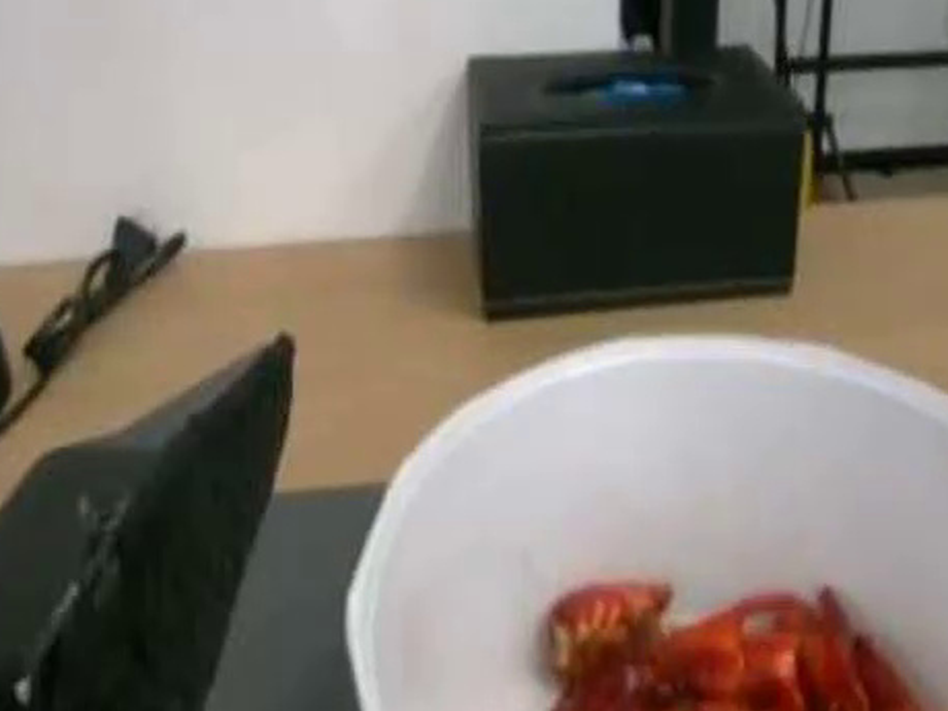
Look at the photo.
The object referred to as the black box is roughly 20.3 cm long.
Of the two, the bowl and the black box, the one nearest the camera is the bowl.
